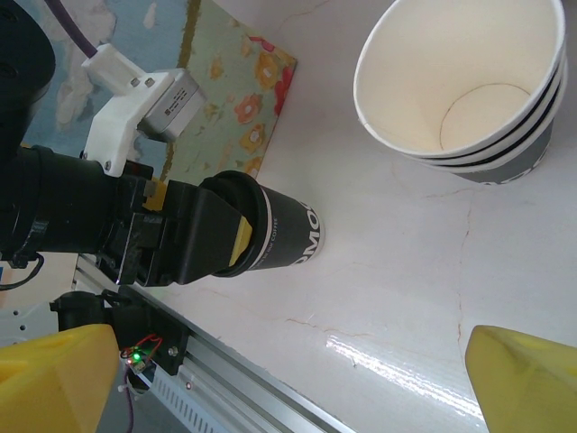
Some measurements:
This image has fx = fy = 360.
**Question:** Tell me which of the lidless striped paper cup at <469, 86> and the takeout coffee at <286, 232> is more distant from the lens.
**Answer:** The takeout coffee.

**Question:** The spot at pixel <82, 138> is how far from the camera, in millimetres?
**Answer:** About 280 millimetres.

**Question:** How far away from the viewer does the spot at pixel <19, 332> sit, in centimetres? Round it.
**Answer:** About 38 centimetres.

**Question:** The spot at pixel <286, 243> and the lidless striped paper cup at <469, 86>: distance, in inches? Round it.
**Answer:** About 7 inches.

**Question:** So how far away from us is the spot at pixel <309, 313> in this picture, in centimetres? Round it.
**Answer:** About 36 centimetres.

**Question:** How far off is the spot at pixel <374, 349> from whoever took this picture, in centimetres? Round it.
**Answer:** About 31 centimetres.

